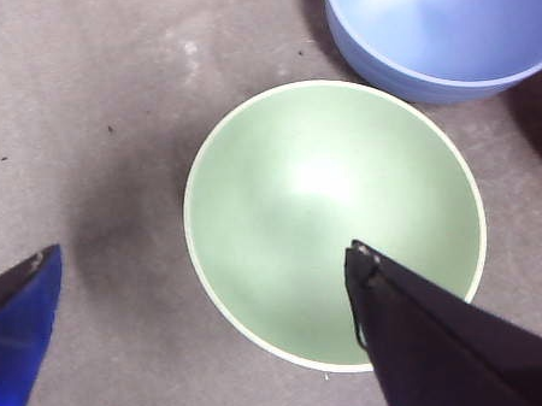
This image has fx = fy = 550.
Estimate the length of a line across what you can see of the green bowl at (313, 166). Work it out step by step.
Physical span: about 14.6 cm
Opposite edges: (213, 300), (447, 138)
Apparent span = sqrt((447 - 213)^2 + (300 - 138)^2) = 285 px
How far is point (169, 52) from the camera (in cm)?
40.1
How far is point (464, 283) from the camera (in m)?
0.263
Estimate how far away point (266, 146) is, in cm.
33.2
